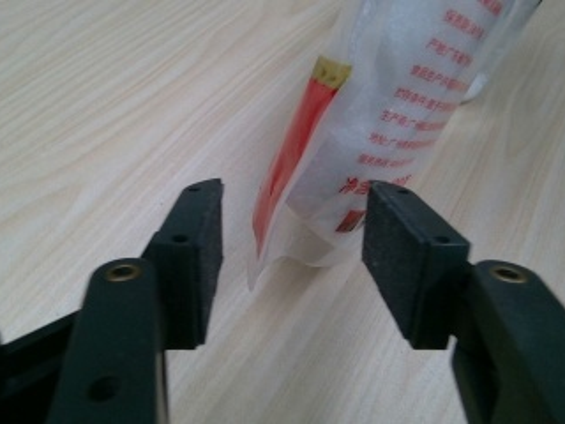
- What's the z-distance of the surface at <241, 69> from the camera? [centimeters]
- 24.7 centimeters.
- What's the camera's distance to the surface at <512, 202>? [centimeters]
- 20.7 centimeters.
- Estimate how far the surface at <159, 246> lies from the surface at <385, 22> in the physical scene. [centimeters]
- 7.6 centimeters.
